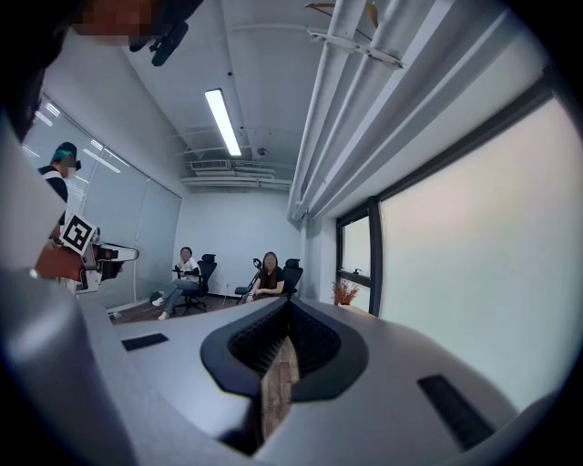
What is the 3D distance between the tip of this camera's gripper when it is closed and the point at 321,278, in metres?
2.150

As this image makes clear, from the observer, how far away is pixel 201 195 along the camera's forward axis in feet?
10.535

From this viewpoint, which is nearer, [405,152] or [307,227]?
[405,152]

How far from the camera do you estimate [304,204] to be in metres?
2.186

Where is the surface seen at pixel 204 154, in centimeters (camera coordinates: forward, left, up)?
(277.3, 210.6, 191.3)

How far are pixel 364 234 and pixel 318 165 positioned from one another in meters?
0.962

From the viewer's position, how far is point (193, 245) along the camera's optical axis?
296.6 centimetres

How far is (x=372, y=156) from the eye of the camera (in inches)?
36.24

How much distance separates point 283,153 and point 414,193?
260.6cm

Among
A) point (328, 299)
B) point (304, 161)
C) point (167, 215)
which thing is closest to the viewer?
point (304, 161)

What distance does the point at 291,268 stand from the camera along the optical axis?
7.367ft

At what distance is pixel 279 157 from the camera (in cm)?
286.3

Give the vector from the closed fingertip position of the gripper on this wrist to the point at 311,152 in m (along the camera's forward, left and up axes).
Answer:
(0.931, -0.176, 0.715)

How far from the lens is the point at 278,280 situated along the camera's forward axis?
74.32 inches

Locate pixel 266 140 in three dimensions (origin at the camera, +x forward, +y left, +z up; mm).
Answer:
(2401, 478, 1816)

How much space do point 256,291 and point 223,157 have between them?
121.47 inches

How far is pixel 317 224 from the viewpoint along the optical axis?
2.540 m

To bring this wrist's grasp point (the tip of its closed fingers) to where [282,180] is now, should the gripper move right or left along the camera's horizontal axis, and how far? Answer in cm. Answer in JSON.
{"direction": "left", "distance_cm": 16.6}

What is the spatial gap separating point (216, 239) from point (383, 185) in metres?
3.363

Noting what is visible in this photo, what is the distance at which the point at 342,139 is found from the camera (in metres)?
0.857

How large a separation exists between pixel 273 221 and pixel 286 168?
1.310 m

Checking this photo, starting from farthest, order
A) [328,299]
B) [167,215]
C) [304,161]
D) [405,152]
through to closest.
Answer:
[167,215] > [328,299] > [304,161] > [405,152]

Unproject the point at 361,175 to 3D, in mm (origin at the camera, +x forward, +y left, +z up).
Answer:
(1099, -630, 512)

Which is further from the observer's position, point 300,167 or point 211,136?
point 211,136

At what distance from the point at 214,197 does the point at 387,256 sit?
376.3cm

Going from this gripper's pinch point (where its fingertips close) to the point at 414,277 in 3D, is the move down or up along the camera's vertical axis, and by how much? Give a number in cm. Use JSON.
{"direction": "down", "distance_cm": 29.2}

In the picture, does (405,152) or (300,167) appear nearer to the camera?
(405,152)
